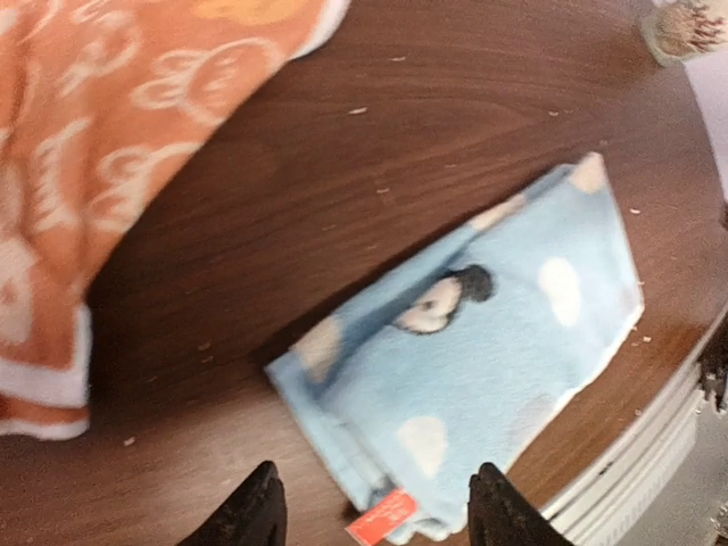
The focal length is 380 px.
Along the viewing direction, how far away is the spot at pixel (80, 358)? In mm, please.

112 millimeters.

camera to the spot at pixel (255, 238) distance pls
In mm, please.

165 millimeters.

Next: depth of the spot at pixel (631, 356) minus depth of the spot at pixel (206, 254). In mm, please.

121 millimeters.

Does the spot at pixel (432, 239) sit beyond the 120 millimeters mark from the camera? True or false?

True.

